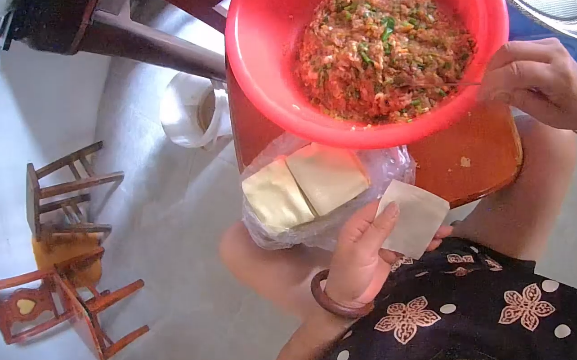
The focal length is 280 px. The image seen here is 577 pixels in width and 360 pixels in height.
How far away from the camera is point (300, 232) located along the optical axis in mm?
327

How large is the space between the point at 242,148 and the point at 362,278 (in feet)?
0.92

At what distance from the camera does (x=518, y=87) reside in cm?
14.2

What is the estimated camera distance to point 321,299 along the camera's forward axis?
0.27 metres

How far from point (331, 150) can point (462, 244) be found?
0.30 metres

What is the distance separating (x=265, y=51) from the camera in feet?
1.12

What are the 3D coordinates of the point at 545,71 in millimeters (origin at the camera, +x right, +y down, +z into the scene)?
(175, -80, 119)

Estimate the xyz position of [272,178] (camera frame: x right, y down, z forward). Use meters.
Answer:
(-0.018, -0.002, 0.322)

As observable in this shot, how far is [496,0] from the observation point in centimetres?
18.6

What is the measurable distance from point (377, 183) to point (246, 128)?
22.3 cm

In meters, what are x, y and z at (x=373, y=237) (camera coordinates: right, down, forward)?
(0.078, 0.054, 0.244)

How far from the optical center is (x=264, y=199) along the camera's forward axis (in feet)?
1.09

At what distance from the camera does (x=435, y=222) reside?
0.796ft

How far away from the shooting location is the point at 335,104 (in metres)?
0.34

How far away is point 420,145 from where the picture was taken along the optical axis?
34.1 cm
